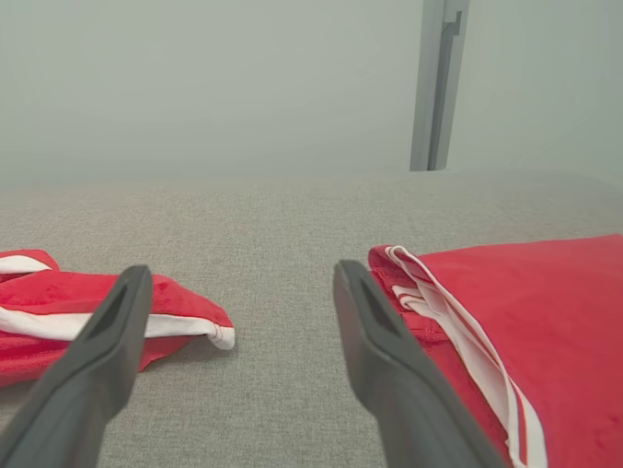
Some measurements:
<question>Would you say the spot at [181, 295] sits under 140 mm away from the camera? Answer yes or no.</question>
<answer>No</answer>
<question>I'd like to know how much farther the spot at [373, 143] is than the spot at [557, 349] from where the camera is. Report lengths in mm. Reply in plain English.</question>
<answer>Roughly 597 mm.</answer>
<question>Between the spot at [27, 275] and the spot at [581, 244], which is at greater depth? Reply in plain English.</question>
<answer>My answer is the spot at [581, 244].</answer>
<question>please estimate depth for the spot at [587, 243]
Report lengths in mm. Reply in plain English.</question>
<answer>Maybe 367 mm.</answer>
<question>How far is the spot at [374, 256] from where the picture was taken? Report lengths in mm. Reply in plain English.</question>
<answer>I'd estimate 334 mm.</answer>
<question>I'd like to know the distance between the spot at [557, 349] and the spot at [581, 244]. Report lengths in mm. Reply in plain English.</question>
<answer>My estimate is 133 mm.</answer>
